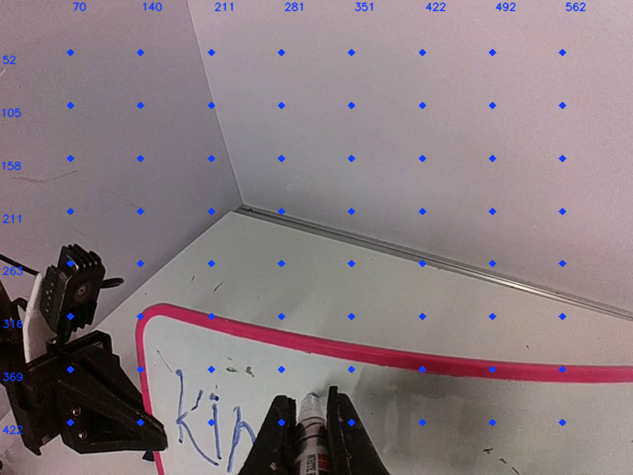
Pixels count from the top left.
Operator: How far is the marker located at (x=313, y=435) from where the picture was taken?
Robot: approximately 3 inches
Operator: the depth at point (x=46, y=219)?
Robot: approximately 17 inches
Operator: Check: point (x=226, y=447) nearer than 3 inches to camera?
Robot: no
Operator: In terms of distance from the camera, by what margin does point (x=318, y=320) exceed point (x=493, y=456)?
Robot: approximately 15 inches
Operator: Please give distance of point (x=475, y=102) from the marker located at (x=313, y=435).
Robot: approximately 17 inches
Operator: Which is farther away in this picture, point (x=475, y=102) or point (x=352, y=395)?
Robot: point (x=475, y=102)
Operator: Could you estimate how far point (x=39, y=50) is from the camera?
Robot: approximately 14 inches
